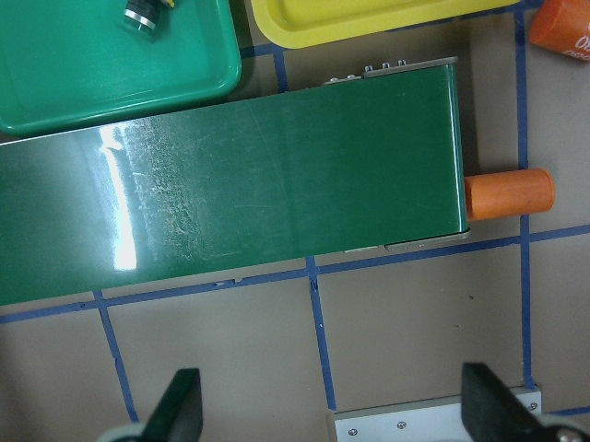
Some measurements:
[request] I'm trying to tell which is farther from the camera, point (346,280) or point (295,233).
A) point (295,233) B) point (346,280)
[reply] B) point (346,280)
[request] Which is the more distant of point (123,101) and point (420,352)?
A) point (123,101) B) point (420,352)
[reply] B) point (420,352)
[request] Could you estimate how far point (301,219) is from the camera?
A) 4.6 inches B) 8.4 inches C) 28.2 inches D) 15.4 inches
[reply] D) 15.4 inches
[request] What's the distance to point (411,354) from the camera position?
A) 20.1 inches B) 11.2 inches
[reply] A) 20.1 inches
